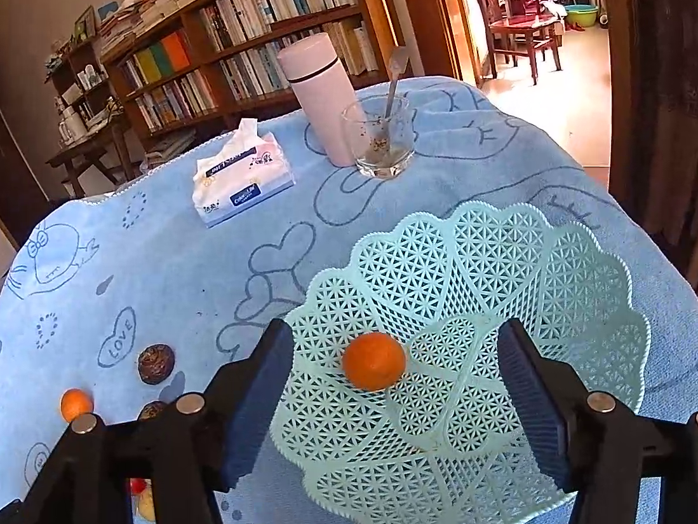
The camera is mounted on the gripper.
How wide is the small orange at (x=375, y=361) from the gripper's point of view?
roughly 4.0 centimeters

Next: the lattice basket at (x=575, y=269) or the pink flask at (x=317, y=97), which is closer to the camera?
The nearer one is the lattice basket.

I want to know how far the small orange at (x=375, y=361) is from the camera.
About 22.6 centimeters.

